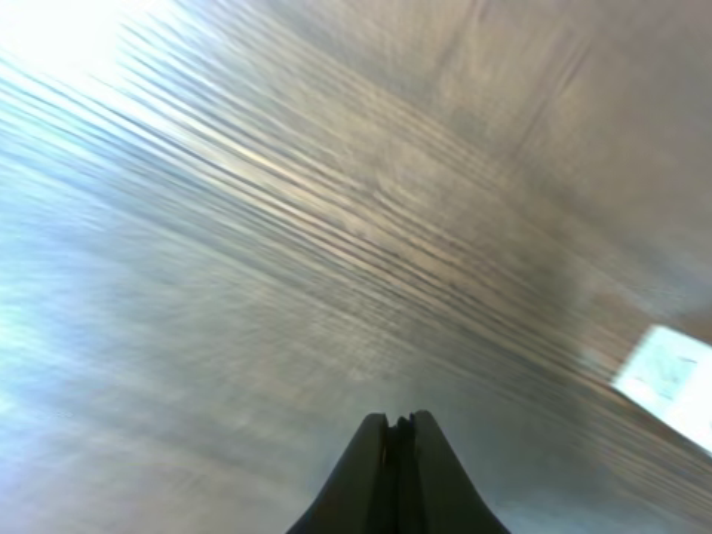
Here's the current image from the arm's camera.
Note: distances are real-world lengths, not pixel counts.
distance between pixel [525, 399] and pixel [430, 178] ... 3.6 in
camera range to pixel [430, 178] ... 6.1 in
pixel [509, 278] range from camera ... 6.5 in
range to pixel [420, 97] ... 5.9 in
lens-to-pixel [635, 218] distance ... 6.5 in
